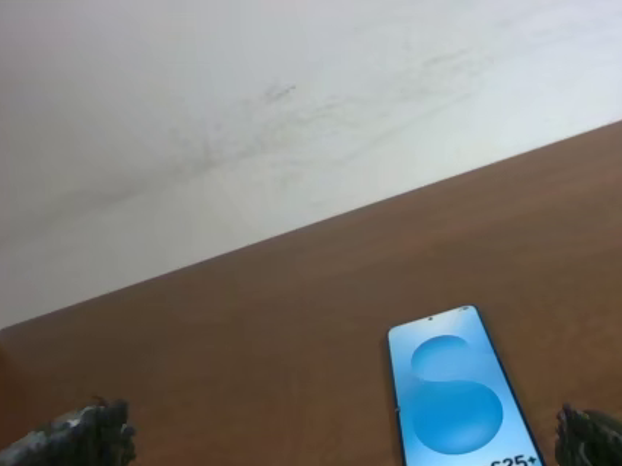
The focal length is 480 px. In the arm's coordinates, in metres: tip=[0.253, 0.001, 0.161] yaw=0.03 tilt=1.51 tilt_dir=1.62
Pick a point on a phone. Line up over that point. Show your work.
Phone: at (472, 457)
Spot straight below the gripper: below the image
Error right in the image ≈ 0.014 m
Error up in the image ≈ 0.113 m
Image right, in the arm's axes = (cos(yaw), sin(yaw)) = (cos(0.03), sin(0.03)) = (1.000, 0.030)
Image up, in the arm's axes = (-sin(yaw), cos(yaw)) = (-0.030, 1.000)
Move = error right × image right + error up × image up = 0.014 × (1.000, 0.030) + 0.113 × (-0.030, 1.000) = (0.011, 0.113) m
New position = tip + move = (0.253, 0.001) + (0.011, 0.113) = (0.264, 0.114) m
Length of the move = √(0.011² + 0.113²) = 0.114 m
Lined up already (within 0.02 m)? 0.114 ≥ 0.02, so no
